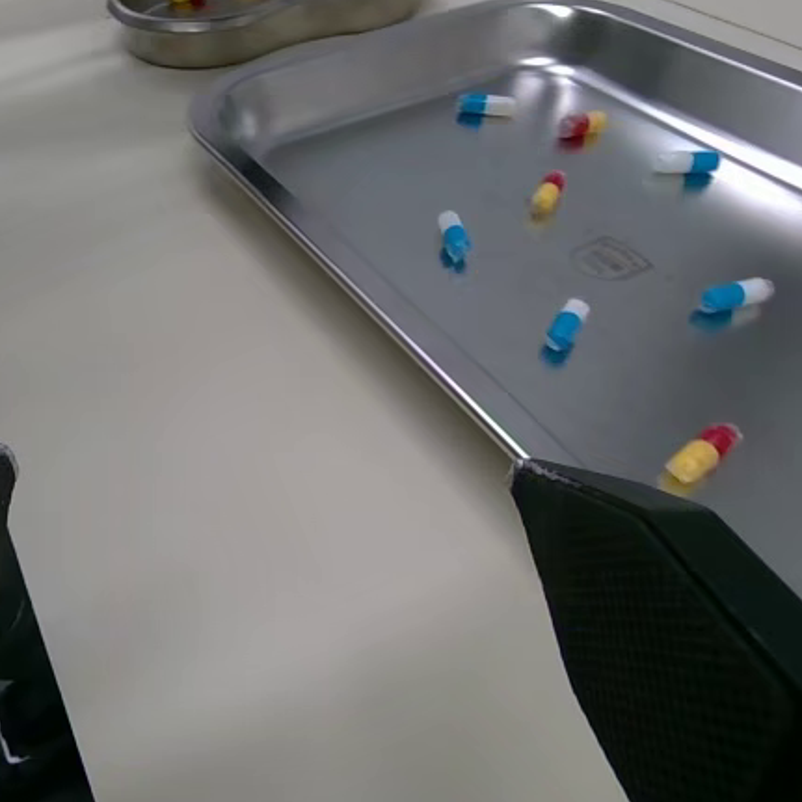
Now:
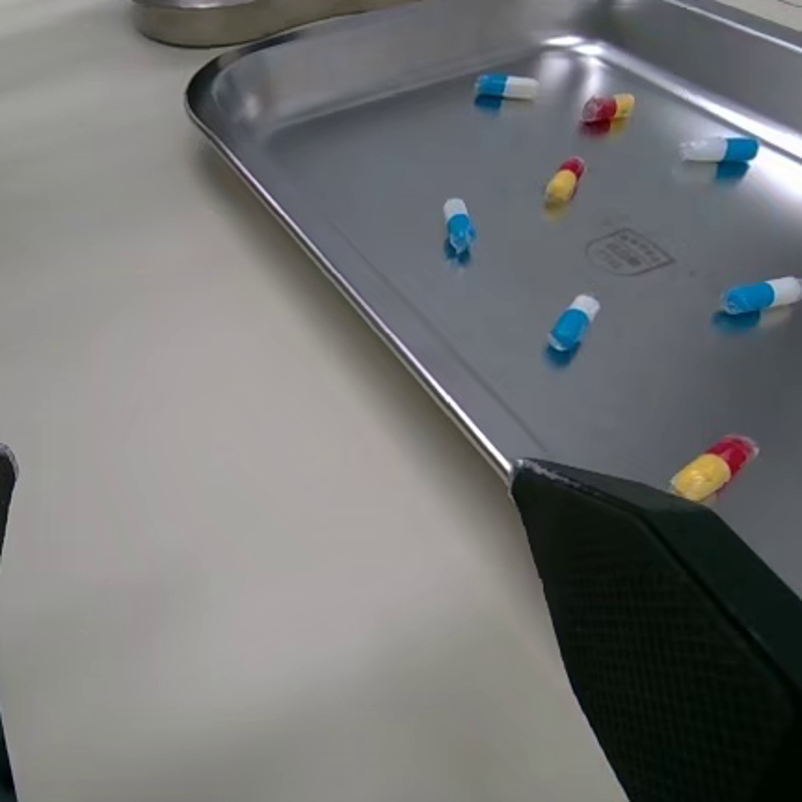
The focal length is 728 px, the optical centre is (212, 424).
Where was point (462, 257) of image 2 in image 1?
[458, 266]
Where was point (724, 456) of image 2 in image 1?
[712, 441]
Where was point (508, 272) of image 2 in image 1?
[503, 279]
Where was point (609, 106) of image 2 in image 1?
[582, 123]
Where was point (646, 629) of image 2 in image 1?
on the gripper
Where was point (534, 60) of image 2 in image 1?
[510, 79]
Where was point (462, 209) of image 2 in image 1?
[456, 221]
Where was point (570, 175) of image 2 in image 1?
[553, 188]
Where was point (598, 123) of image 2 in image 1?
[573, 139]
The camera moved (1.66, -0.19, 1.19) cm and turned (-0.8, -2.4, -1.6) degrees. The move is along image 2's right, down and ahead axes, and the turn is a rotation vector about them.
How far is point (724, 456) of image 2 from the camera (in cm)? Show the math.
Match in image 1: (712, 441)
Lens distortion: too large to triangulate
Depth ~ 16.6 cm
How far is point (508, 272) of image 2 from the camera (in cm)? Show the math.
Match in image 1: (503, 279)
Lens distortion: small
With the camera's turn undone = (503, 279) rotated by (0.8, 2.4, 1.6) degrees = (544, 274)
Parallax in x = 544 - 508 = 36 px
Pixels from centre = 544 - 212 = 332 px
Depth = (focal length * move right - pixels from centre * move ahead) / parallax = (728 * 1.66 - 332 * 1.19) / 36 = (1208.48 - 395.08) / 36 = 813.4 / 36 = 22.6 cm
